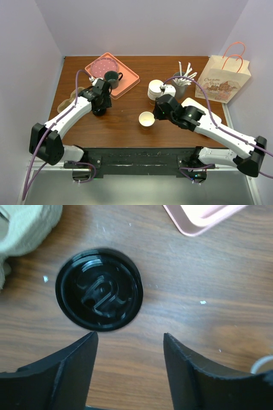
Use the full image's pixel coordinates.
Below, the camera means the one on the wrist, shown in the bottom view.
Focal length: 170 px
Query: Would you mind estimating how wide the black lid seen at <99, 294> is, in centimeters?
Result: about 9.1 cm
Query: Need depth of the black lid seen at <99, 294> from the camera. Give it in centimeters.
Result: about 18.7 cm
